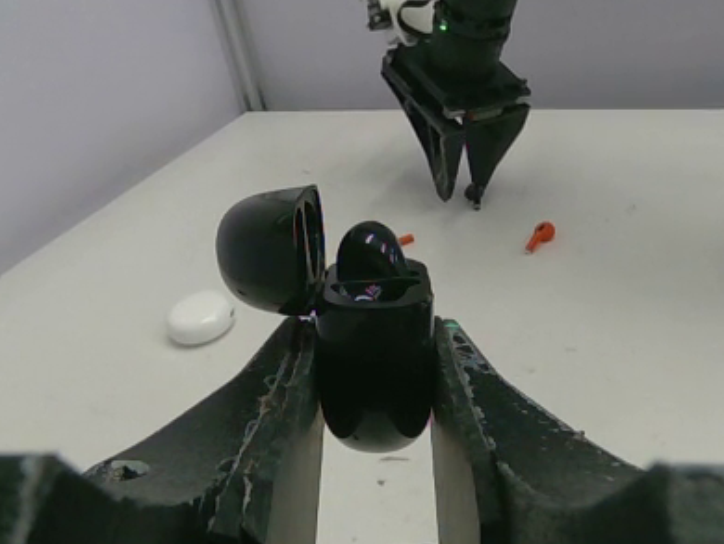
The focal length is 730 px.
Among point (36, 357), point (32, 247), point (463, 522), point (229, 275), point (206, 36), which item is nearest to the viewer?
point (463, 522)

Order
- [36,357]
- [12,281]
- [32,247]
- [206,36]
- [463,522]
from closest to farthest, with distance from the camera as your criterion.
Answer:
[463,522], [36,357], [12,281], [32,247], [206,36]

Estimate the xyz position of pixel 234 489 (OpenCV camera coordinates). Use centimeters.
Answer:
(-1.2, 2.0, 6.9)

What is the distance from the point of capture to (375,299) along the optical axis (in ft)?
0.409

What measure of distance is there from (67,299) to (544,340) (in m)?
0.400

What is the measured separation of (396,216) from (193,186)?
0.847ft

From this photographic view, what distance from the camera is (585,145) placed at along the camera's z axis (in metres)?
0.663

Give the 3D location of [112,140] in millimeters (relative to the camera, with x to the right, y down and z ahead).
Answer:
(-276, -146, 805)

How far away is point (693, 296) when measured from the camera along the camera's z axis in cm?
45.2

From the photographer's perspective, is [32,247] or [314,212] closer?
[314,212]

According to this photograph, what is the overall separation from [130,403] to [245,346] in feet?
0.273

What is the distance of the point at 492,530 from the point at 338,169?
685mm

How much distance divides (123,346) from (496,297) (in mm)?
273

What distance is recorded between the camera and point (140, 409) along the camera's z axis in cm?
47.1

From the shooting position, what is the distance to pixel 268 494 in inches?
3.10

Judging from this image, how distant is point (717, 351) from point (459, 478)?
0.373 meters

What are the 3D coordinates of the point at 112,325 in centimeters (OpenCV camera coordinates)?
(-19.2, 4.1, 56.5)

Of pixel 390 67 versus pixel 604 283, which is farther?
pixel 390 67

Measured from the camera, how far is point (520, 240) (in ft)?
1.802

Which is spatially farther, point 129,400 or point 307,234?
point 129,400

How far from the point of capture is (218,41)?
3.045 feet

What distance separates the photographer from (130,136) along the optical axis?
2.706 feet

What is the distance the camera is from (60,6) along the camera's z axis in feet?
2.400
